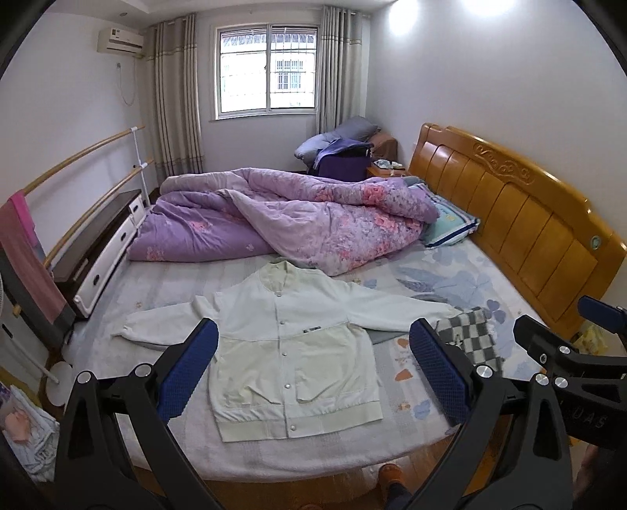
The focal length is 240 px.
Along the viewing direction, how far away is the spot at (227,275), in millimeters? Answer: 986 millimeters
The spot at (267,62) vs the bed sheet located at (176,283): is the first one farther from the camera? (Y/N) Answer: Y
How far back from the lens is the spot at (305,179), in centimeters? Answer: 140.1 centimeters
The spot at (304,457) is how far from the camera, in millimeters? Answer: 448 millimeters
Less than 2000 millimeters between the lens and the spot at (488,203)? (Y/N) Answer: Y
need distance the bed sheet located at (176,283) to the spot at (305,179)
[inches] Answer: 36.5 inches
